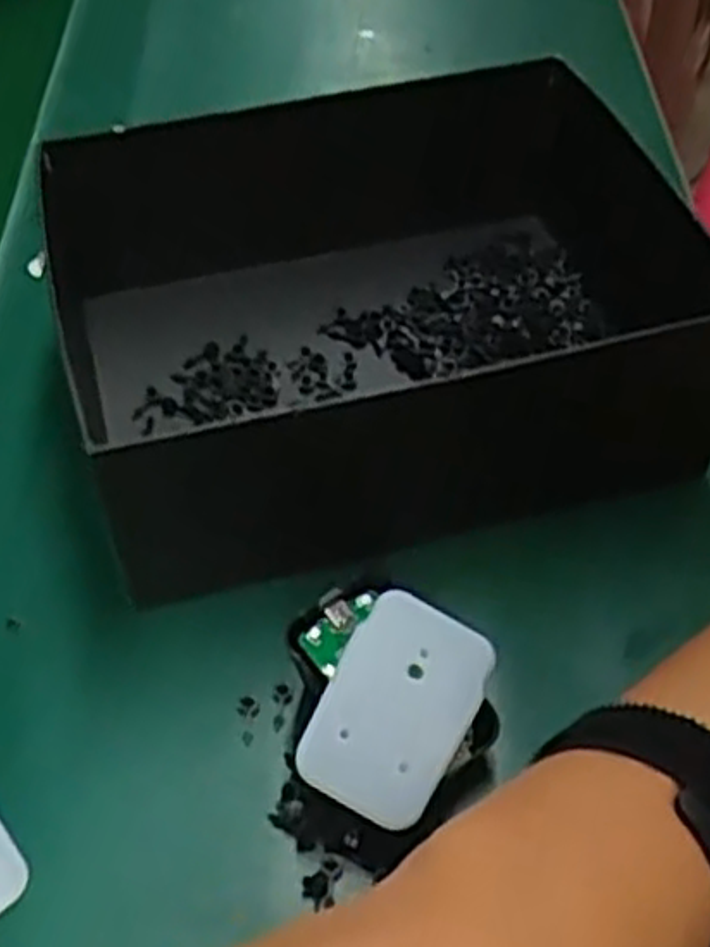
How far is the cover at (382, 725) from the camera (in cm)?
34.6
